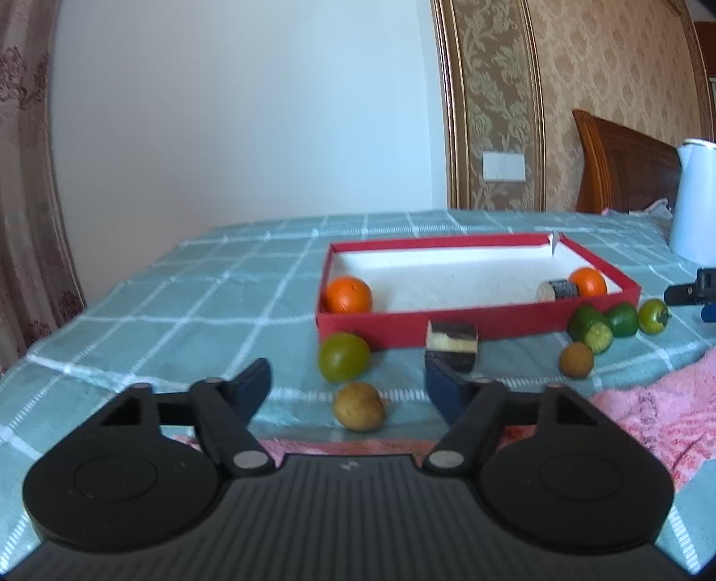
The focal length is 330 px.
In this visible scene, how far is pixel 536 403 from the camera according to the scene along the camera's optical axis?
8.1 centimetres

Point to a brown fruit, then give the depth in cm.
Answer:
(359, 406), 16.8 cm

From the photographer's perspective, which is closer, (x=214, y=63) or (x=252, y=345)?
(x=252, y=345)

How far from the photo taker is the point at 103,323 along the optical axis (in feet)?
1.040

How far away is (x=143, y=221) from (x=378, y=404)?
3.087 feet

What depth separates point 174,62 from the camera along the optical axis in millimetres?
701

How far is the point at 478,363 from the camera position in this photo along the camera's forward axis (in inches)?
8.85

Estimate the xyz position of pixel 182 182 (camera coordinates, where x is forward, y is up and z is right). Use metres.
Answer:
(0.831, 0.284, -0.471)

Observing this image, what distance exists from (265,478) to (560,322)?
0.267 m

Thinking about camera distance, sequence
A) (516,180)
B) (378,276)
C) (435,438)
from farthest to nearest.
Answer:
(516,180) → (378,276) → (435,438)

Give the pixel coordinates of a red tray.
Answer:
[476,320]

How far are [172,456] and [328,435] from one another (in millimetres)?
131

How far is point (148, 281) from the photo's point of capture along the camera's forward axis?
0.434 meters

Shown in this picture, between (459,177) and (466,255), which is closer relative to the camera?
(466,255)

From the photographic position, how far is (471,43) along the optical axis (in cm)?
76.8

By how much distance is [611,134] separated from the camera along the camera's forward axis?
3.133 ft

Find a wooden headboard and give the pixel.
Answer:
(626,166)

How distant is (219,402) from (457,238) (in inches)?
14.79

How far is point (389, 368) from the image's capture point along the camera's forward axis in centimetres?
23.0

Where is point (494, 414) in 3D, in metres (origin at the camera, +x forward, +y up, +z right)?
(0.077, -0.034, 0.038)

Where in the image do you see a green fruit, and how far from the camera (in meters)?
(343, 356), 0.207 meters

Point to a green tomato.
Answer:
(653,314)
